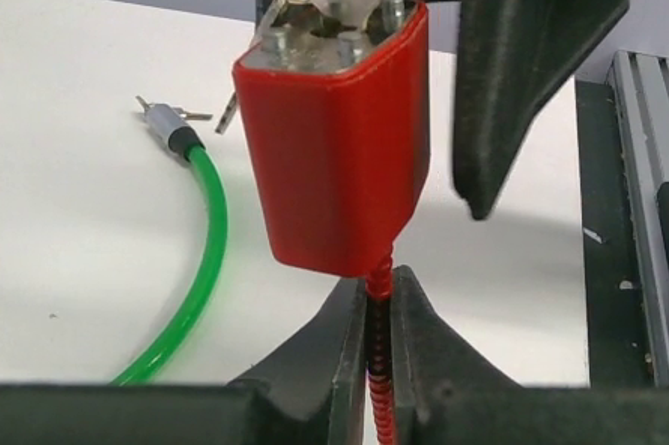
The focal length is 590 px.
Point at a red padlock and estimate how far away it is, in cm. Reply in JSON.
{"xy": [334, 104], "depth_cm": 7.4}
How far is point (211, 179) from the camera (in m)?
0.388
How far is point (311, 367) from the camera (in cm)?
8.4
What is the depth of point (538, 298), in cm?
35.1
